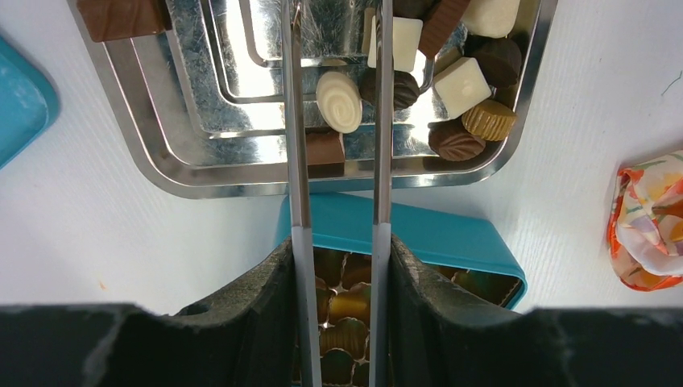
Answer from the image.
The point at (341, 57) appears at a camera distance of 0.208 metres.
Of the point at (281, 312) and the point at (161, 220), the more distant from the viewpoint is the point at (161, 220).
The point at (573, 165) sits deeper in the scene than the point at (270, 327), by 0.184 metres.
The range from the camera to the point at (492, 154) is 0.242 metres.
Straight-line distance, the point at (341, 57) to the point at (270, 327): 0.172 metres.
The Euclidean distance from the point at (492, 154) to the point at (573, 165) measures 0.073 metres.
The scene depth at the point at (642, 74) is 0.226 metres.
The distance separating the point at (281, 312) and the point at (161, 220) is roughly 0.219 metres.
